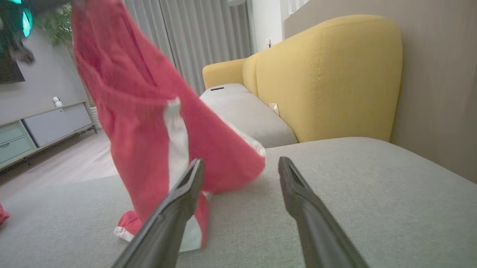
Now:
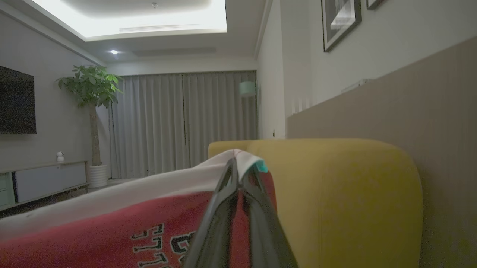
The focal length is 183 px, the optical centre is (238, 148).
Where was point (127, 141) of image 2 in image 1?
hidden
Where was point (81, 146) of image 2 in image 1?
[73, 89]
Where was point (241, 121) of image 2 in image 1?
[232, 37]
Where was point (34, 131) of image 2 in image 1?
[22, 79]
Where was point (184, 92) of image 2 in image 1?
[162, 9]
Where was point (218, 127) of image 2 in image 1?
[208, 48]
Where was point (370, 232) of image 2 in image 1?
[356, 92]
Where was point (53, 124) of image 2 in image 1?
[36, 68]
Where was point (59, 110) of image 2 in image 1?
[36, 52]
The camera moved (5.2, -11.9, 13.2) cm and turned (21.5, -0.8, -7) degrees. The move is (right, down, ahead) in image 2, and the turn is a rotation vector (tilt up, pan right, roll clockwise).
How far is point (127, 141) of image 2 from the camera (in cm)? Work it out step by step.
Same point in image 1: hidden, so can't triangulate
Depth ~ 377.6 cm
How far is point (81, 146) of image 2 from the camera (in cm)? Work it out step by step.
Same point in image 1: (73, 89)
Lens distortion: too large to triangulate
Depth ~ 304.8 cm
